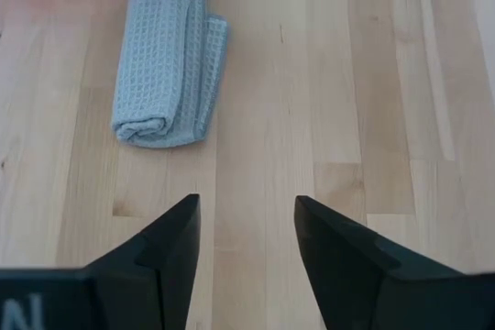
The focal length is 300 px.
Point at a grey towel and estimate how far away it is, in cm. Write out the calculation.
Pixel: (176, 37)
Edge pixels: (120, 65), (219, 80)
Apparent span = √((219 - 120)² + (80 - 65)²) = 100 px
True span ≈ 9.5 cm
Depth = focal length · true span / apparent span = 300 · 9.5 / 100 = 28.5 cm
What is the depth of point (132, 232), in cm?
26.7
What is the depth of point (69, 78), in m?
0.304
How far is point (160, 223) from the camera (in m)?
0.082
